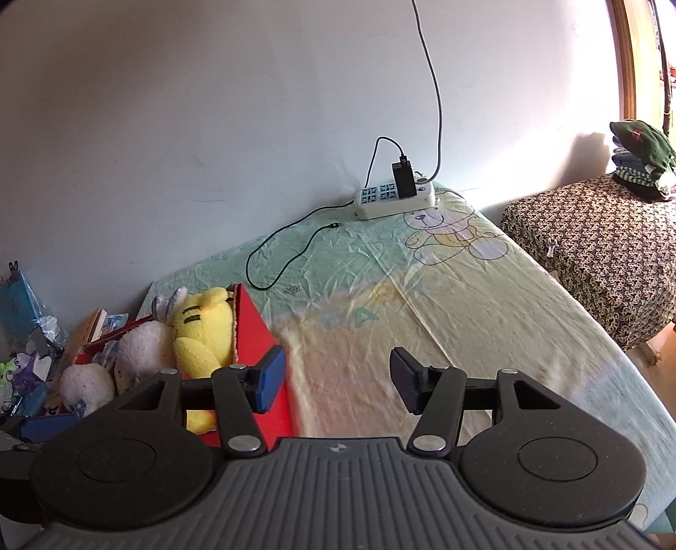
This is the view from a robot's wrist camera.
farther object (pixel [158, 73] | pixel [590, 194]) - Pixel [590, 194].
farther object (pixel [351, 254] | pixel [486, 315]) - Pixel [351, 254].
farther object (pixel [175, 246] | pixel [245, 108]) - Pixel [175, 246].
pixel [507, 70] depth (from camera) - 23.9 inches.
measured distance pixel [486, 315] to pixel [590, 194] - 27.8 inches.
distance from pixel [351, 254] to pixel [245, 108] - 14.8 inches.
